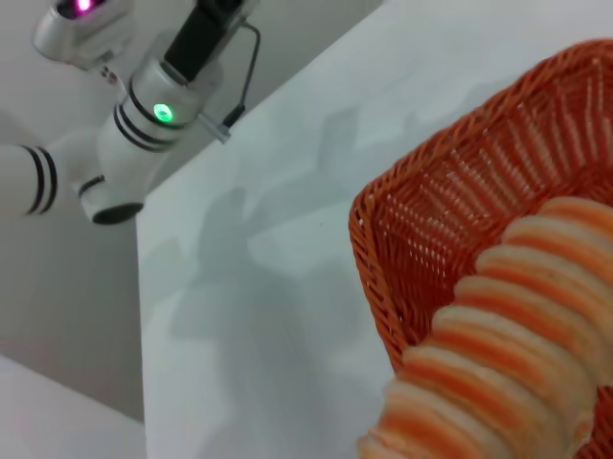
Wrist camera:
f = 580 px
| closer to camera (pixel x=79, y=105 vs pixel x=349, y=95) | Pixel x=349, y=95. |
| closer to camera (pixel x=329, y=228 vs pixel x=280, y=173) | Pixel x=329, y=228. |
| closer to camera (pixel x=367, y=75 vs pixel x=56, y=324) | Pixel x=367, y=75. |
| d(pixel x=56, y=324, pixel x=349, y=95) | 0.662 m. |
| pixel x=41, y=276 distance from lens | 0.966 m. |
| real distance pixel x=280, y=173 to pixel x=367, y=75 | 0.157 m. |
